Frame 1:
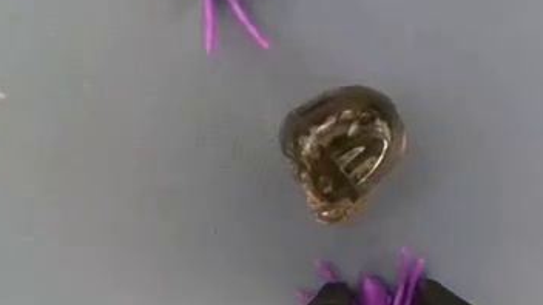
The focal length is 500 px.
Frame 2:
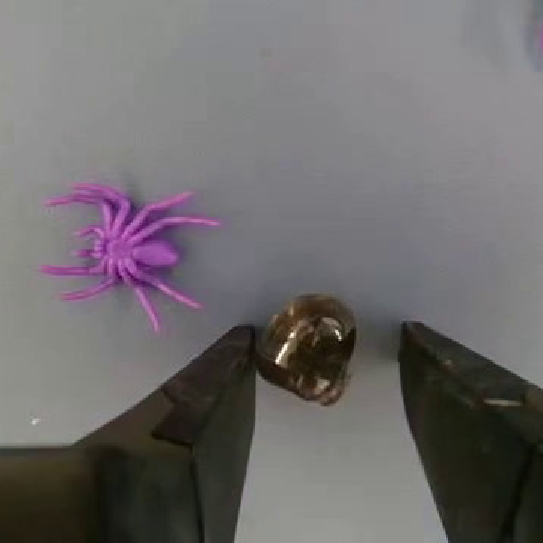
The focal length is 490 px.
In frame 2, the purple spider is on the left.
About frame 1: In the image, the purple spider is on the right.
